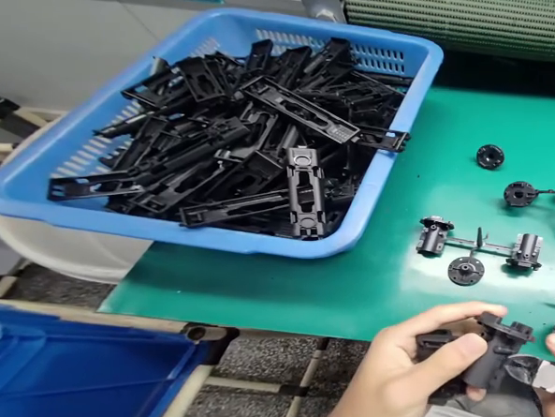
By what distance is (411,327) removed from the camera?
15.8 cm

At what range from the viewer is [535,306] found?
218 millimetres

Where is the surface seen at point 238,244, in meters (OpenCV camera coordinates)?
(-0.025, 0.033, 0.263)

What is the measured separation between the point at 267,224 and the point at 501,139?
1.017 feet

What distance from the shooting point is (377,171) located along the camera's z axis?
25.9cm

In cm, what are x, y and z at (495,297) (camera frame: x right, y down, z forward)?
(18.0, 11.0, 24.3)

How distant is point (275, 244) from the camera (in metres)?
0.254

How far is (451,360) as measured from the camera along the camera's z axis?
0.127 m

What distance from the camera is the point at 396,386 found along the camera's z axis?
0.442ft

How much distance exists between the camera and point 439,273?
28.5 cm

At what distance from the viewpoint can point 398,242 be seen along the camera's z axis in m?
0.324

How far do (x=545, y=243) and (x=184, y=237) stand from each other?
0.311 meters

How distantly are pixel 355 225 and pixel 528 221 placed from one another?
8.16 inches

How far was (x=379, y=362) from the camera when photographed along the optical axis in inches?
6.24

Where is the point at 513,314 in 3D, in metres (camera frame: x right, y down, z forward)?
(0.192, 0.131, 0.226)
